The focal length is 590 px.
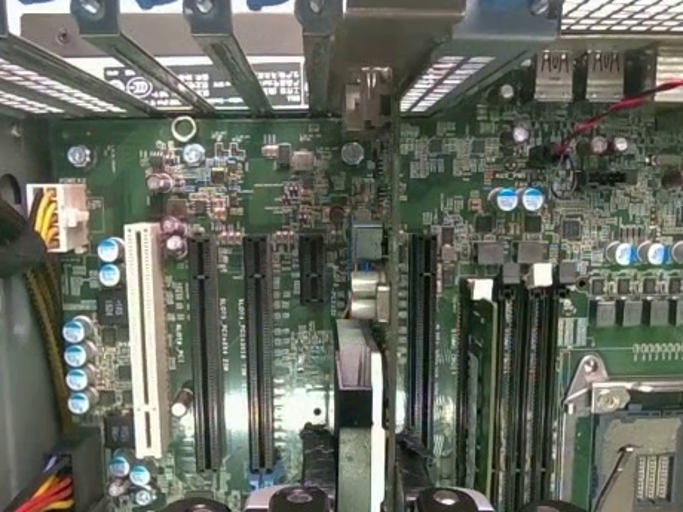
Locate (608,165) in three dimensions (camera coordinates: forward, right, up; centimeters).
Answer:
(22.1, 10.0, 3.4)

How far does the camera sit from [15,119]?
0.653ft

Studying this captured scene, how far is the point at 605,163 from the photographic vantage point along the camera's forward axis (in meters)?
0.22

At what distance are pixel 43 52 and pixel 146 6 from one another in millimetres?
35

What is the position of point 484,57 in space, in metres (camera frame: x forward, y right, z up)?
(0.122, 0.030, 0.041)

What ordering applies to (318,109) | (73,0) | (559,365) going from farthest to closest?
(559,365), (318,109), (73,0)

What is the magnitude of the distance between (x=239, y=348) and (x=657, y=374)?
0.16m

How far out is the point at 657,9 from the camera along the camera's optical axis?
0.16 m

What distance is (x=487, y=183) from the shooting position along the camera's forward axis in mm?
220

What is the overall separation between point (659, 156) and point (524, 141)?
5.1 cm

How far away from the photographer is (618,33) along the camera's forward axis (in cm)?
18.0

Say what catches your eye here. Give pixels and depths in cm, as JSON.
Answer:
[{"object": "white strip", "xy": [143, 315], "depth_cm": 20.9}, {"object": "square silver processor socket", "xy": [654, 450], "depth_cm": 23.1}]

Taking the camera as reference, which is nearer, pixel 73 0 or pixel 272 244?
pixel 73 0

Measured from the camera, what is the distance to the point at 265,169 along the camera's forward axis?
216 mm

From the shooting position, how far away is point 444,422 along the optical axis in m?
0.23

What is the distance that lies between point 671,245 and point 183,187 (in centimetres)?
18.7

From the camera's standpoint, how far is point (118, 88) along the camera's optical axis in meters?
0.16

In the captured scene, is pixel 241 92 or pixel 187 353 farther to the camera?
pixel 187 353
